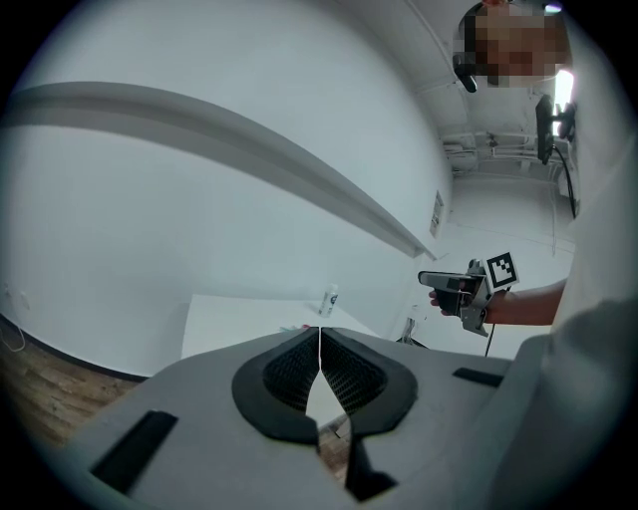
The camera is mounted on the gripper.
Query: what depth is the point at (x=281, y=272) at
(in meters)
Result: Depth: 0.812 m.
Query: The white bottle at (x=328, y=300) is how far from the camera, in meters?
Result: About 0.743 m from the camera.
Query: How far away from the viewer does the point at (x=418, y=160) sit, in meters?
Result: I'd estimate 1.134 m.
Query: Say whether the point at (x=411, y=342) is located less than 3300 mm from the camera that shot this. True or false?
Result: true
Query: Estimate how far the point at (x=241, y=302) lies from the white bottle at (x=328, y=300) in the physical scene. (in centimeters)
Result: Best guess: 42.1 cm.
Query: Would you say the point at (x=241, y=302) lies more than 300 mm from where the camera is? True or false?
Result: true
